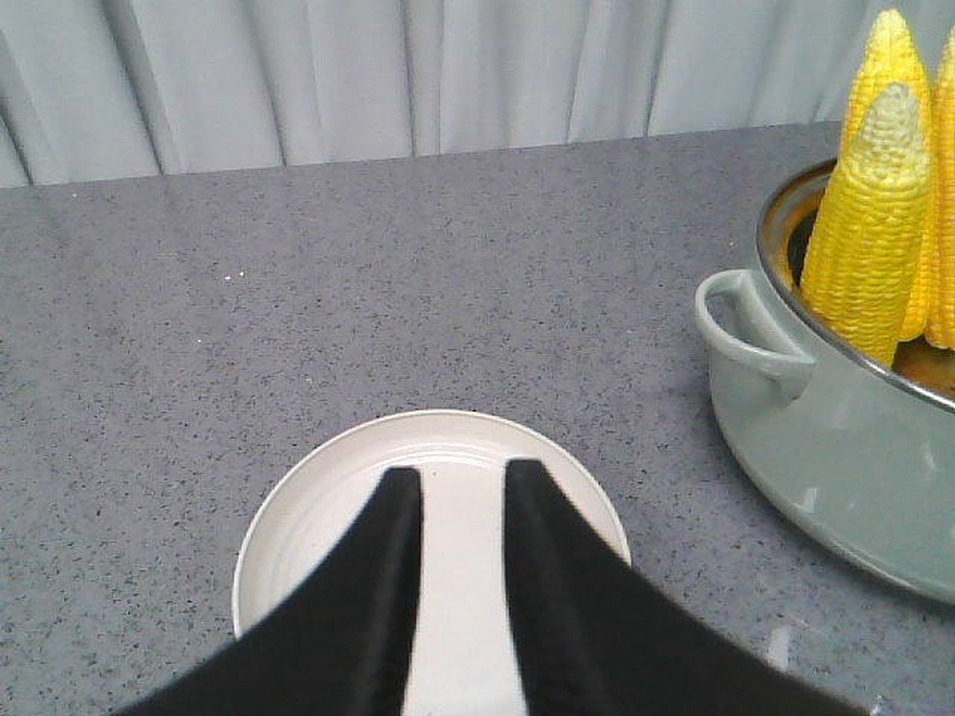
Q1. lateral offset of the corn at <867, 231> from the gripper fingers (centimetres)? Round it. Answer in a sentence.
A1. The horizontal offset in the image from the tool tip to the corn at <867, 231> is 18 centimetres right.

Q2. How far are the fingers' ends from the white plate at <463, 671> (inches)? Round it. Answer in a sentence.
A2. From the end effector fingertips to the white plate at <463, 671> it is 10 inches.

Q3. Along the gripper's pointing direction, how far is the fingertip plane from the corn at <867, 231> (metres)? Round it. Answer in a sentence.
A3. The along-axis distance from the fingertips to the corn at <867, 231> works out to 0.21 metres.

